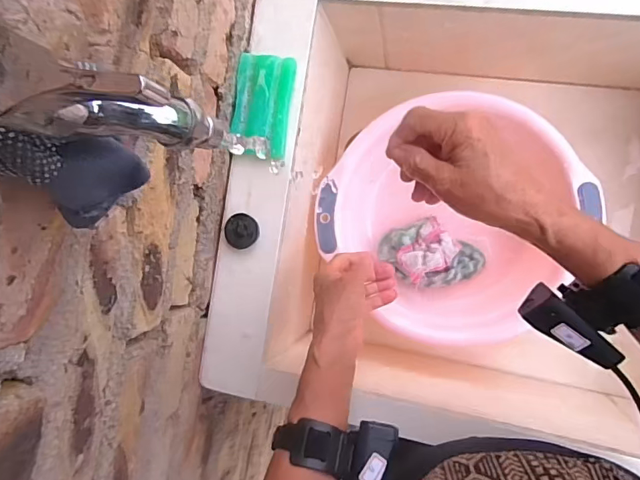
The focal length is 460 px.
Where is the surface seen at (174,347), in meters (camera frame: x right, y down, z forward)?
(-0.141, 0.104, 0.446)

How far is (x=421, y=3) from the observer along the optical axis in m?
0.468

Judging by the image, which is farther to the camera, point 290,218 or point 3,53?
point 290,218

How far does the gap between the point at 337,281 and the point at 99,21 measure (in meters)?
0.272

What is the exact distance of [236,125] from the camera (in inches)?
19.08

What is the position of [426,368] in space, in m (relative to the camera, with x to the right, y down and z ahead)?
(0.141, 0.170, 0.609)

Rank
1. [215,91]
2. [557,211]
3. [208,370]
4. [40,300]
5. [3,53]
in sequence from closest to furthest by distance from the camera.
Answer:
[3,53] → [40,300] → [557,211] → [215,91] → [208,370]

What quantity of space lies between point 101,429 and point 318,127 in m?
0.389

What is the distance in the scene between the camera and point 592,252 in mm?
292

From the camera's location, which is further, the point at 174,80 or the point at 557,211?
the point at 174,80

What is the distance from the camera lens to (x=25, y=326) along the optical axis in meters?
0.258

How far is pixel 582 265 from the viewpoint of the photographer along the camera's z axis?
0.985 feet

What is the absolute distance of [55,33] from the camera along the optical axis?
9.67 inches

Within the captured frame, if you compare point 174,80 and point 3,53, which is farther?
point 174,80

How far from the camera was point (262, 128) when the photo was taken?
0.481 meters

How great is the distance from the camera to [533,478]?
1.059 ft

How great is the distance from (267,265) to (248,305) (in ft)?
0.157

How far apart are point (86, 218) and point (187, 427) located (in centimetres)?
35.3

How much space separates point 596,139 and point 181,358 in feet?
1.956

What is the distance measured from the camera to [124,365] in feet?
1.185

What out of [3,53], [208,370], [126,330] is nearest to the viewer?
[3,53]

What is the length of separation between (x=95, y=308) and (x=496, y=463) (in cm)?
31.3

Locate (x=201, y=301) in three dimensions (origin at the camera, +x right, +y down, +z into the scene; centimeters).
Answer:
(-12.5, 6.5, 48.8)
